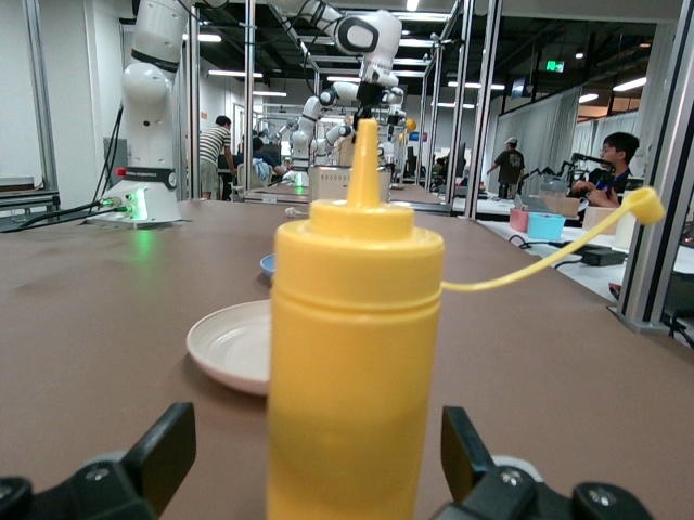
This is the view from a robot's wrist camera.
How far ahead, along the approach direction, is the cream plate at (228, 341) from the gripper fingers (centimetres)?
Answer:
25.0 cm.
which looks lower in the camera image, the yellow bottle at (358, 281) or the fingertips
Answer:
The fingertips.
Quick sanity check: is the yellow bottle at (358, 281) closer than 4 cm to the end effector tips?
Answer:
No.
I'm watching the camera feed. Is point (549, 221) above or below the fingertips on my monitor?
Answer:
Above.
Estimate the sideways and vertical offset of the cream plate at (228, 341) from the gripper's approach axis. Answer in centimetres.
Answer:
Left: 10.7 cm, down: 4.9 cm.
